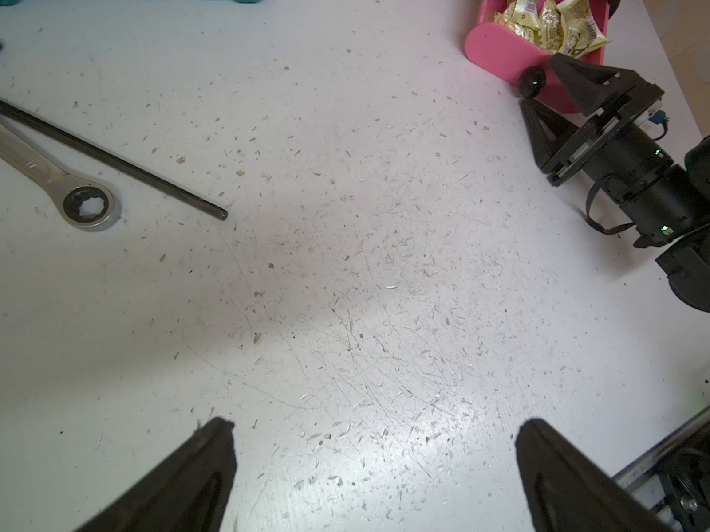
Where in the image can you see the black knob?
(532,82)

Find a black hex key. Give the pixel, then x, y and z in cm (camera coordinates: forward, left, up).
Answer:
(92, 147), at (23.6, 19.3, 8.2)

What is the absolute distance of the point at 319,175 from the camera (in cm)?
27.8

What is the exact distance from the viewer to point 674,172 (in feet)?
0.824

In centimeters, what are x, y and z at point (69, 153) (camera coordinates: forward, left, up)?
(24.0, 21.1, 7.9)

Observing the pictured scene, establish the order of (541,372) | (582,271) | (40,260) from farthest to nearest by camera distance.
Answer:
(582,271)
(541,372)
(40,260)

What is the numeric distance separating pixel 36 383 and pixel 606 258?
21.04 inches

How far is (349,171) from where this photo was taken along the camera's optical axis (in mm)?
286

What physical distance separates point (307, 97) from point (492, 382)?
0.314m

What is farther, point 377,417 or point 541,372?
point 541,372

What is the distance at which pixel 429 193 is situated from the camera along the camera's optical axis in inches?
11.85

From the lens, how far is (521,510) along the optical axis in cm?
25.9

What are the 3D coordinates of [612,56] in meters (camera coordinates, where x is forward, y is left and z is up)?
(0.417, -0.392, 0.299)

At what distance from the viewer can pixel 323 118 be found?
0.954 ft

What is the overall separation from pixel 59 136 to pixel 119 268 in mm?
101

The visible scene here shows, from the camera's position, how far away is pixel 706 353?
34.6 cm

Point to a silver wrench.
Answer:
[88, 207]

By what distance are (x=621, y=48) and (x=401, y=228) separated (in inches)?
19.08

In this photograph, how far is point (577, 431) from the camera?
0.286 metres

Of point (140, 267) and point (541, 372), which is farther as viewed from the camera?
point (541, 372)
